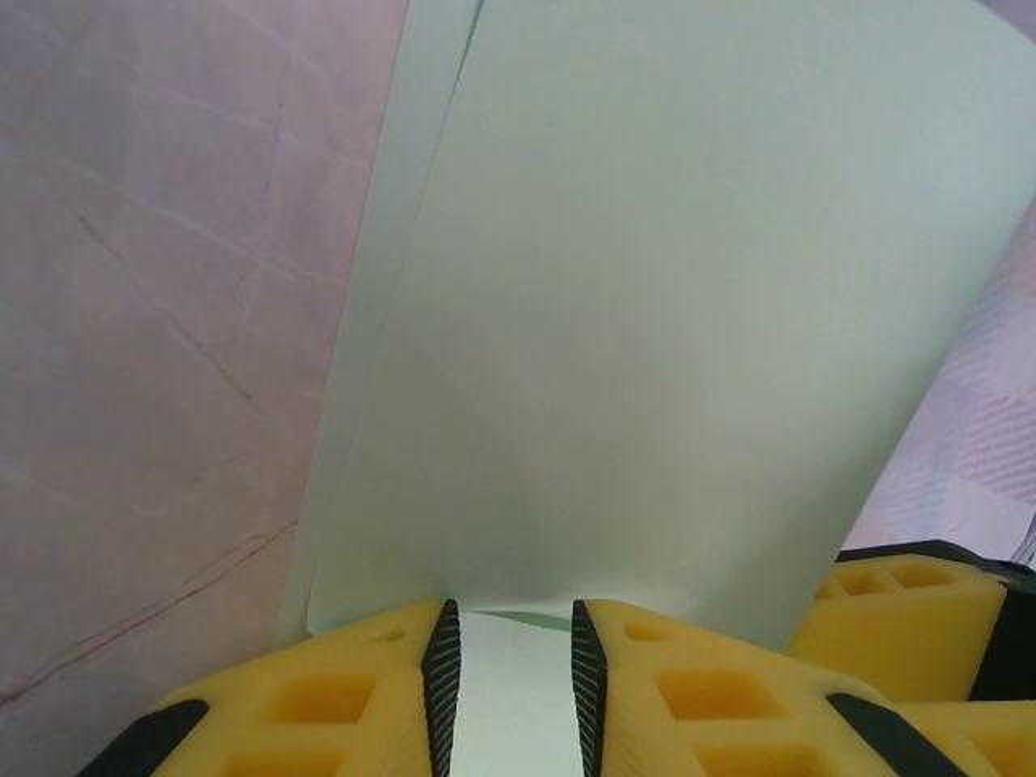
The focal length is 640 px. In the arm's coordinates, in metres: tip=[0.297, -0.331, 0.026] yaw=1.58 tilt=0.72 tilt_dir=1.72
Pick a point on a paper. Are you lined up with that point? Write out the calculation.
Paper: at (714, 227)
Going straight down, the gripper lands at: (487, 609)
Offset right in the image ≈ 0.040 m
Offset up in the image ≈ 0.055 m
Image right, in the arm's axes = (cos(yaw), sin(yaw)) = (cos(1.58), sin(1.58)) = (-0.009, 1.000)
Image up, in the arm's axes = (-sin(yaw), cos(yaw)) = (-1.000, -0.009)
Move = offset right · image right + offset up · image up = 0.040 · (-0.009, 1.000) + 0.055 · (-1.000, -0.009) = (-0.055, 0.040) m
Target = tip + move = (0.297, -0.331) + (-0.055, 0.040) = (0.242, -0.291) m
Length of the move = √((-0.055)² + 0.040²) = 0.068 m
Lined up (within 0.02 m)? 0.068 ≥ 0.02, so no
